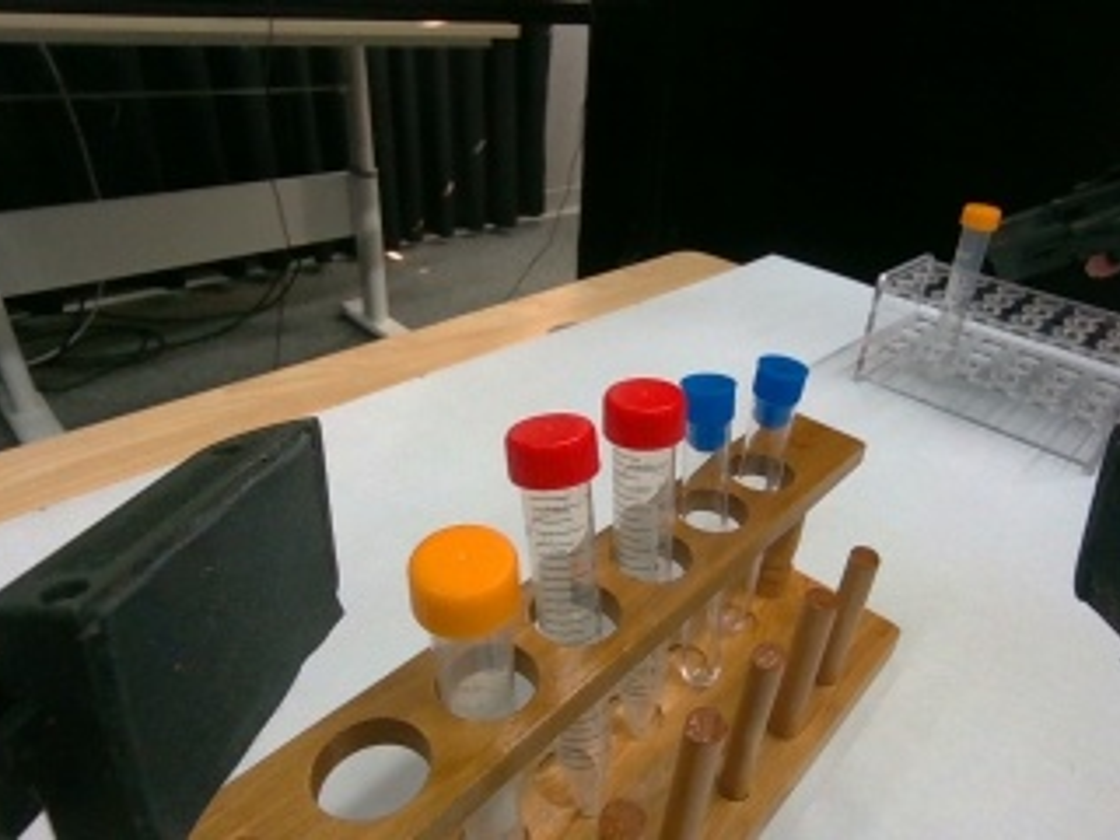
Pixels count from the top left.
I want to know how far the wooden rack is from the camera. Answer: 14.0 centimetres
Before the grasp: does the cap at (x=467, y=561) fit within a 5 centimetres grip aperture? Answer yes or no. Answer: yes
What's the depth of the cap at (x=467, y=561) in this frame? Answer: 15.9 centimetres
